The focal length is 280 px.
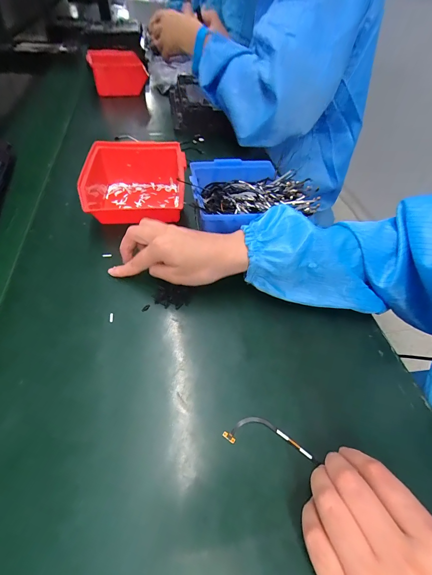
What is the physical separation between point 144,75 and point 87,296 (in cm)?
69.4

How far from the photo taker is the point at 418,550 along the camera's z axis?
0.450 feet

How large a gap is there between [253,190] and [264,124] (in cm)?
17.9

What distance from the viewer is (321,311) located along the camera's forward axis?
11.75 inches

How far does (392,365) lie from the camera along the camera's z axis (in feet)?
0.898

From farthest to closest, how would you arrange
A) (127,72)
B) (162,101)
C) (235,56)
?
(162,101) > (127,72) > (235,56)

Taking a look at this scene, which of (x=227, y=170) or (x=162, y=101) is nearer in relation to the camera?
(x=227, y=170)

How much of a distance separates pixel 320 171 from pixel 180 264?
0.525 meters

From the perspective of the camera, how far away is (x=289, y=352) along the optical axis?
0.275 m

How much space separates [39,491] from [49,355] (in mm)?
107

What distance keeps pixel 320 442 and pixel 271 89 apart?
50.0cm

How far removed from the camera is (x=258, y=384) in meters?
0.255

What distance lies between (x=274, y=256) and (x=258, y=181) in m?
0.172

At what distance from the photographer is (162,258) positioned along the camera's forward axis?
28.5 centimetres

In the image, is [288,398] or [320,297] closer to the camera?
[288,398]

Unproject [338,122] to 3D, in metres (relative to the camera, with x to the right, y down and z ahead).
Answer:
(0.253, -0.340, 0.575)

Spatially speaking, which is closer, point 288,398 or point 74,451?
point 74,451

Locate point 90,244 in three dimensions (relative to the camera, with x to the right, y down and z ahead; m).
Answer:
(-0.158, -0.055, 0.353)

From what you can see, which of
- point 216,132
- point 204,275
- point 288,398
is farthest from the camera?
point 216,132

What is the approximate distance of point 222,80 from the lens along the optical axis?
478mm

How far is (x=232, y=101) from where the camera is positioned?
486 millimetres

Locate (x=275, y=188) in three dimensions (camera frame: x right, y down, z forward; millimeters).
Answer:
(81, -135, 381)

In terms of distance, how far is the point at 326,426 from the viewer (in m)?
0.238
